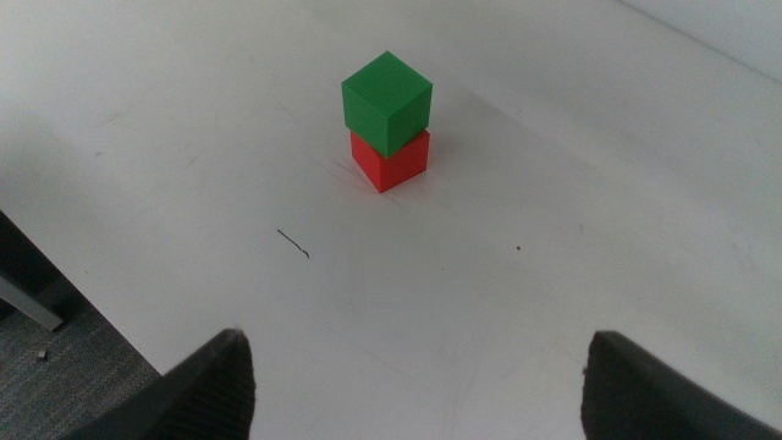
Prompt: Is the red cube less than 21 cm away from the gripper tips or not? Reply YES or NO.
Response: NO.

